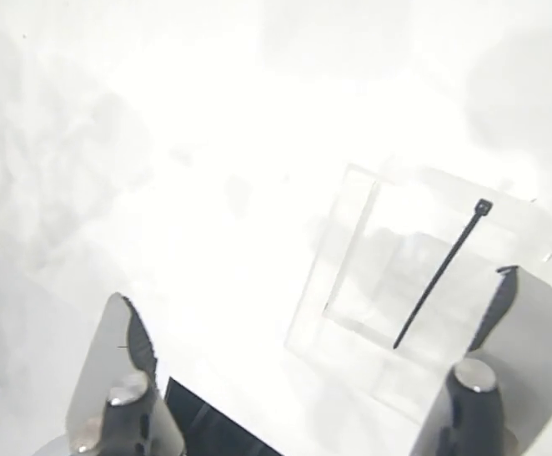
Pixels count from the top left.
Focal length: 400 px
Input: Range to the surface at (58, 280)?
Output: 33.6 cm
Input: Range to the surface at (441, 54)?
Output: 16.7 cm
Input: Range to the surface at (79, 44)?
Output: 27.4 cm
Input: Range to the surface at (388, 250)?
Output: 18.8 cm
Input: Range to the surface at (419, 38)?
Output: 17.1 cm
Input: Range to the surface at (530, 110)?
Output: 15.2 cm
